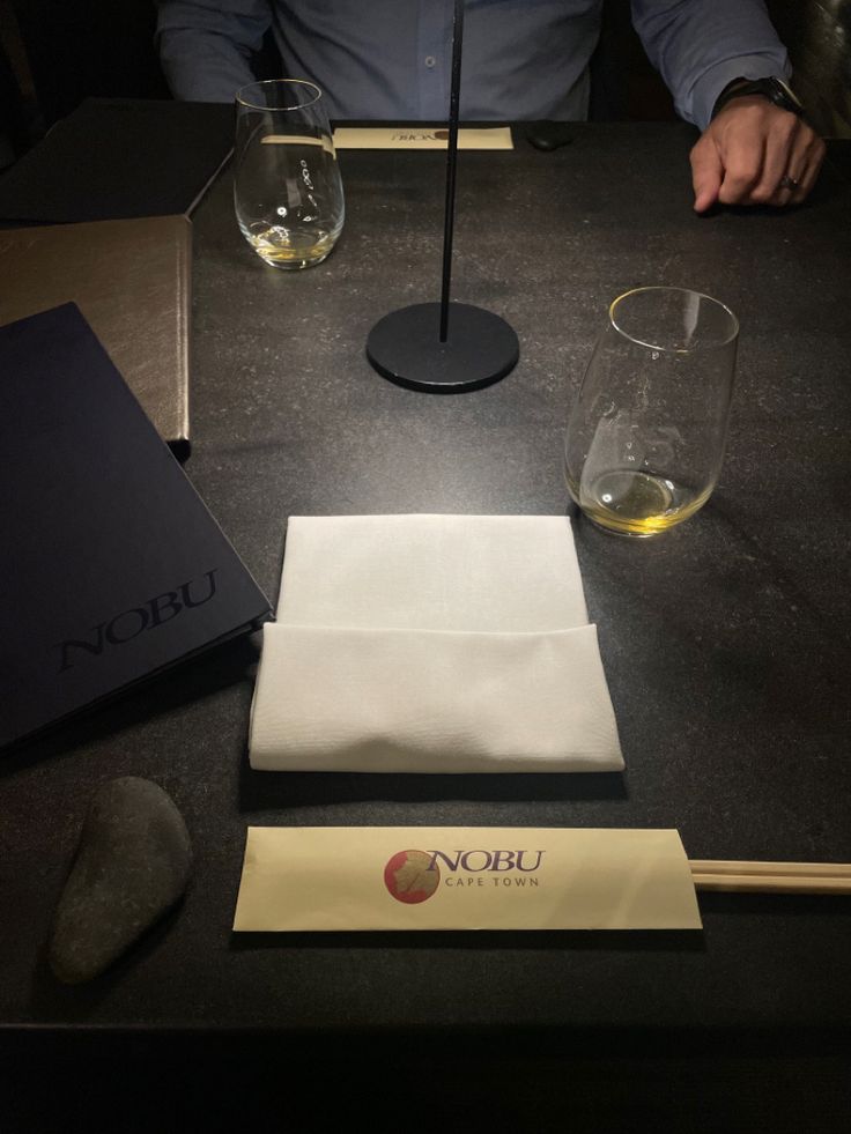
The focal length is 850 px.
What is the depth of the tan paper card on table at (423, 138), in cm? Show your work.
Edges: (332, 138), (513, 139)
Real size ≈ 22.6 cm
Size in the image = √((513 - 332)² + (139 - 138)²) = 181 px
Distance from the camera = focal length × real size / size in the image = 850 × 22.6 / 181 = 106.1 cm
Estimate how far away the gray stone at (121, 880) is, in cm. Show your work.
Edges: (142, 777), (74, 984)
Real size ≈ 10.4 cm
Size in the image = √((142 - 74)² + (984 - 777)²) = 218 px
Distance from the camera = focal length × real size / size in the image = 850 × 10.4 / 218 = 40.6 cm
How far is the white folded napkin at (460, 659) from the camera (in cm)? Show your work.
Edges: (250, 712), (615, 715)
Real size ≈ 21.3 cm
Size in the image = √((615 - 250)² + (715 - 712)²) = 365 px
Distance from the camera = focal length × real size / size in the image = 850 × 21.3 / 365 = 49.6 cm
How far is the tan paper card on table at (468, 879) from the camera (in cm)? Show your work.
Edges: (241, 879), (694, 879)
Real size ≈ 22.0 cm
Size in the image = 694 - 241 = 453 px
Distance from the camera = focal length × real size / size in the image = 850 × 22.0 / 453 = 41.3 cm
